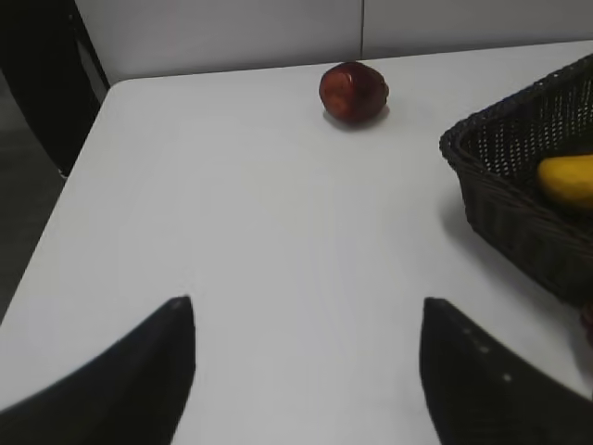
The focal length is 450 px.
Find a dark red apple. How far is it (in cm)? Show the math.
Position in the image: (352, 91)
Opposite edges: (324, 107), (383, 78)
Apparent size = sqrt((383 - 324)^2 + (107 - 78)^2) = 66 px
True size: about 7.9 cm
Depth = focal length * true size / apparent size = 450 * 7.9 / 66 = 53.9 cm
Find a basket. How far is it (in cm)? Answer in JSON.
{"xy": [505, 198], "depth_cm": 35.7}
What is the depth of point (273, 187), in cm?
51.5
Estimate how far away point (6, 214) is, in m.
1.575
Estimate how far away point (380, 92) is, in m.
0.555
